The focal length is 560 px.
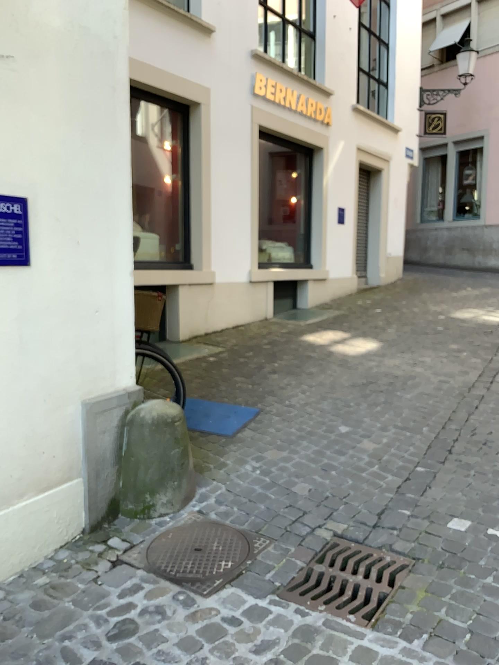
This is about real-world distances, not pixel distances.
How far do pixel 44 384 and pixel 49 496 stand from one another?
1.69 feet

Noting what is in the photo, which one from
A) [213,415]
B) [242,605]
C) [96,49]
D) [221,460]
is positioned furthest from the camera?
[213,415]

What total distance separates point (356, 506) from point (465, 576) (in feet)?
2.30

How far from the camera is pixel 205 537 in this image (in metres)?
2.64

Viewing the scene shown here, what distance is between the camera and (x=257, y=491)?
3.07 m

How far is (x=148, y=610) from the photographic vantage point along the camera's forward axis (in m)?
2.13

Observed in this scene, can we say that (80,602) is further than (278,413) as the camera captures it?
No

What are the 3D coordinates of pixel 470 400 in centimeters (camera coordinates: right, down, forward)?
(174, 55, 441)

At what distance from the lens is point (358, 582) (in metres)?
2.27

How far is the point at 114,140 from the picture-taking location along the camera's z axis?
2.65 metres

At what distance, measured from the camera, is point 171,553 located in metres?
2.52

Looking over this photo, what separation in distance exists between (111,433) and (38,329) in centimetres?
69

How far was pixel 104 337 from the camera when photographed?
9.01 feet

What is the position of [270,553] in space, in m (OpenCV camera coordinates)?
(0.09, 1.00, 2.51)

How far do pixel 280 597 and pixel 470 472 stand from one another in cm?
151

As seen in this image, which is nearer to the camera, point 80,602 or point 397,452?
point 80,602

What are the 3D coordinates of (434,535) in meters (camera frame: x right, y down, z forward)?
(0.85, 0.95, 2.58)

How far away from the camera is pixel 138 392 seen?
118 inches

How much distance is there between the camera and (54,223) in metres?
2.44

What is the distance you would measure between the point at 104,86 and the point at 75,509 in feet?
6.55

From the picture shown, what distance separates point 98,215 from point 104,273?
0.27 metres

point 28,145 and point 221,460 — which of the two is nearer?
point 28,145

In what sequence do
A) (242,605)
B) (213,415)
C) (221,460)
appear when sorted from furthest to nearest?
(213,415), (221,460), (242,605)
